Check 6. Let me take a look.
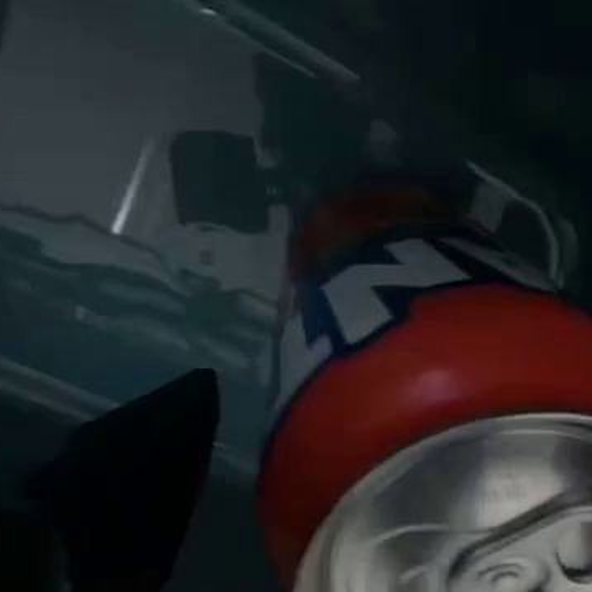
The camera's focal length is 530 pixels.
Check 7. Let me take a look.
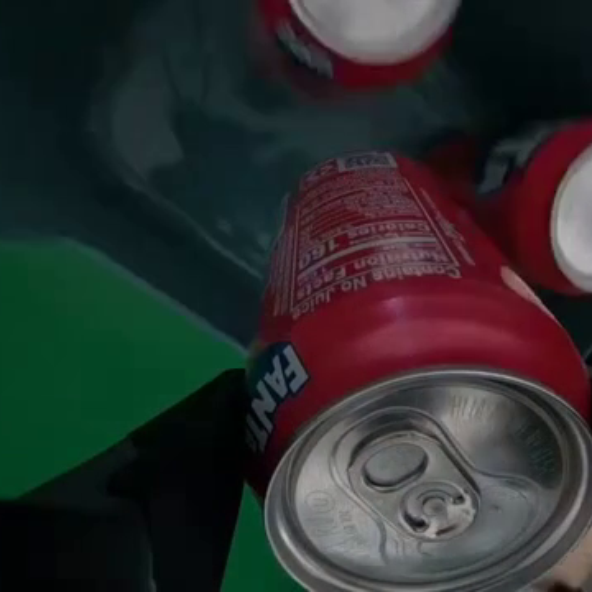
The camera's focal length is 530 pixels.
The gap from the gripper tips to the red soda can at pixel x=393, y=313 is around 3 centimeters.
